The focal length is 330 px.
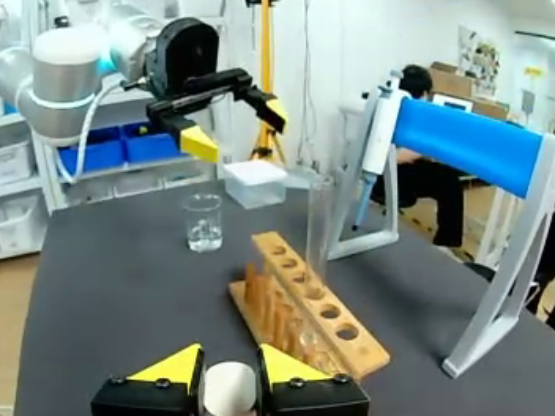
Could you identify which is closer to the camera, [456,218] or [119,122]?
[456,218]

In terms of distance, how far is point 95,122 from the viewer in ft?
6.891

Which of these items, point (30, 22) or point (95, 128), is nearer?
point (30, 22)

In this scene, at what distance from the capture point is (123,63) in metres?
0.380

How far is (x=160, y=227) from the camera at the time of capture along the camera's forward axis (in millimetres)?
631

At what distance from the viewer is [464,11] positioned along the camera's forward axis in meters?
3.343

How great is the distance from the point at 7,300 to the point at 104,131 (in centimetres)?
131.9

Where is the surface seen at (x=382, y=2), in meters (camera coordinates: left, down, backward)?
(-1.127, -2.081, -2.803)

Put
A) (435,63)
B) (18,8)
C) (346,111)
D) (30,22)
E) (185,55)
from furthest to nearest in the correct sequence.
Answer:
(435,63), (346,111), (18,8), (30,22), (185,55)

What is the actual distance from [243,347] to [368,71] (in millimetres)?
3198

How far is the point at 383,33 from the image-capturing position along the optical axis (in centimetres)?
294.6

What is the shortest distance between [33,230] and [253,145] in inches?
70.96

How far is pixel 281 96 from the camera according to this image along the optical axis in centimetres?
269.5

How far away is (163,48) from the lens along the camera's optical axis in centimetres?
31.3

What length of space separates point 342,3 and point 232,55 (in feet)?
4.104

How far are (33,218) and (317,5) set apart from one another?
109.87 inches

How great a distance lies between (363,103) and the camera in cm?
242.9

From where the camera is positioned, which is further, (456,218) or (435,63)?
(435,63)

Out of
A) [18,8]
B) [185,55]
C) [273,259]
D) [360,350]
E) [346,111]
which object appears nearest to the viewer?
[360,350]

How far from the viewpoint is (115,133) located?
6.714ft

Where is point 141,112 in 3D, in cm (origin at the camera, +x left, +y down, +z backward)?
(98.3, -72.0, -224.0)

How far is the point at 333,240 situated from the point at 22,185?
191.7 cm

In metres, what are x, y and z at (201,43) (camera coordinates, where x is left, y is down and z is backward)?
(0.079, -0.184, -0.331)
